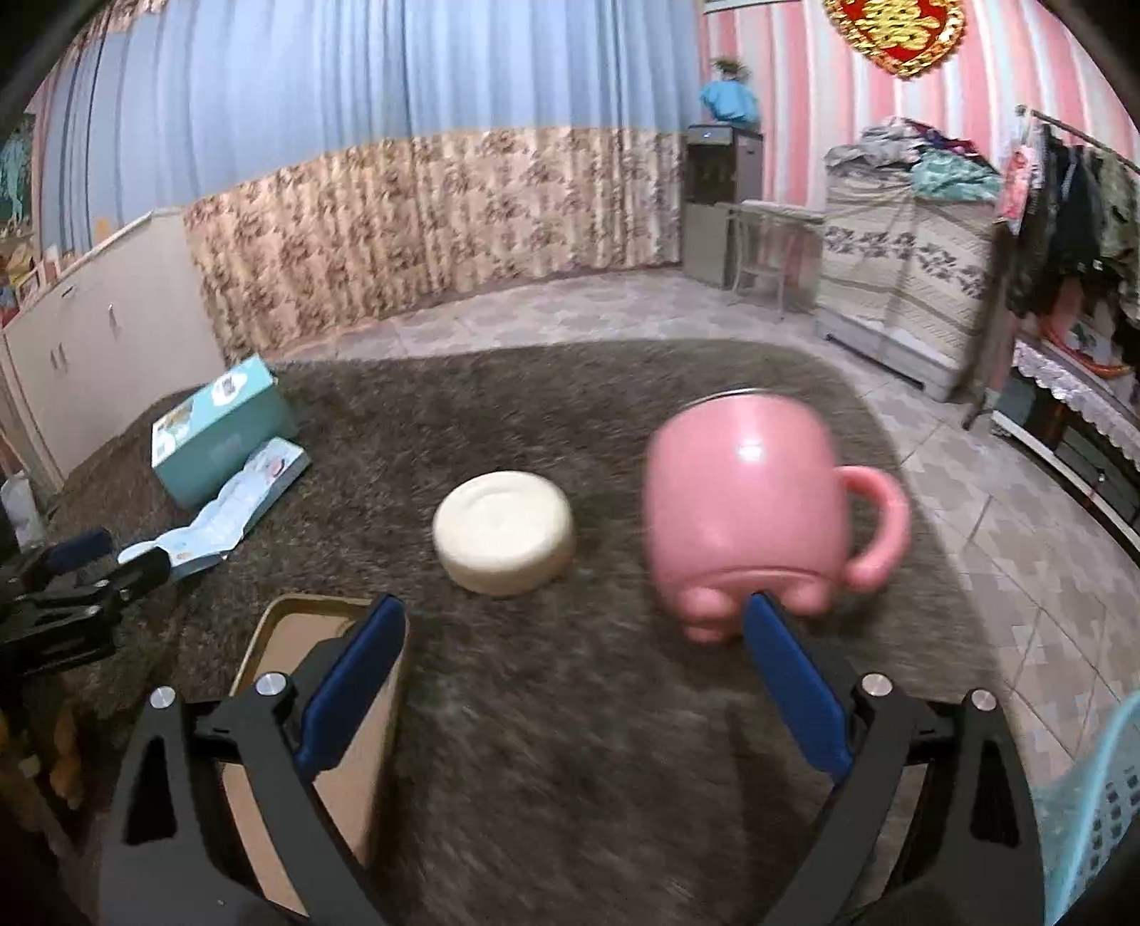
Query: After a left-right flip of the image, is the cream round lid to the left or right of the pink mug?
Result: right
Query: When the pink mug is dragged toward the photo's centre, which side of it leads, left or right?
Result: left
